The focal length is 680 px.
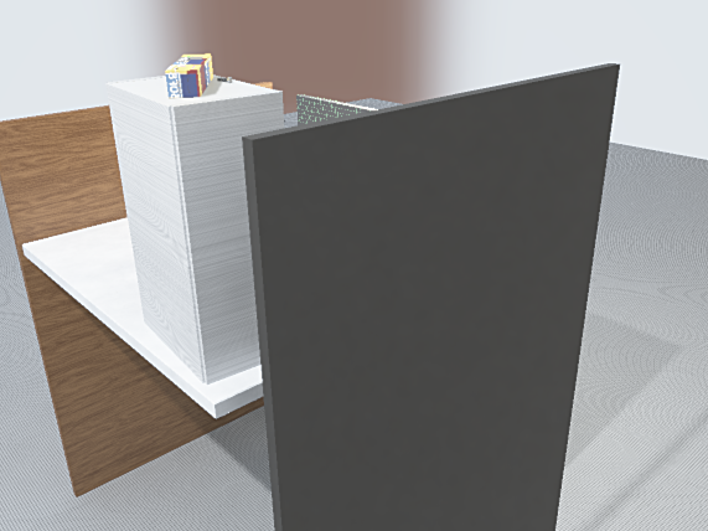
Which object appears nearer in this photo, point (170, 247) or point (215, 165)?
point (215, 165)

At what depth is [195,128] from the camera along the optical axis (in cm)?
93.3

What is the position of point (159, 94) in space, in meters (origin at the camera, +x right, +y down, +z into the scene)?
(-0.284, -0.249, 0.992)

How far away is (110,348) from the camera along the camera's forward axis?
6.209 feet

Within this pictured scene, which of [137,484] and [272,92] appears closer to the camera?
[272,92]

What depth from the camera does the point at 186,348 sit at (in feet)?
3.643

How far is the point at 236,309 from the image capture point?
107.1 centimetres

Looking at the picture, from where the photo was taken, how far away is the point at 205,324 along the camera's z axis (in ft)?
3.429

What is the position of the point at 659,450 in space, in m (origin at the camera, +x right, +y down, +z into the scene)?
(0.943, 0.573, 2.114)

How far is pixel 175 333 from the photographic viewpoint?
3.734ft

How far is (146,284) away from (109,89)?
0.335 metres

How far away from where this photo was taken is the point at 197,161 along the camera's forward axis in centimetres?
95.1

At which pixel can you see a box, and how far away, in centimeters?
(189,76), 95.3 centimeters

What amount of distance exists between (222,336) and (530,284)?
21.52 inches

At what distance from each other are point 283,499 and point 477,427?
1.457 feet

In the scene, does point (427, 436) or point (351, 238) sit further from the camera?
point (427, 436)

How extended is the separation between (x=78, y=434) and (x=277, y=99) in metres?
1.333

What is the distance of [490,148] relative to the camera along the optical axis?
1.020 metres
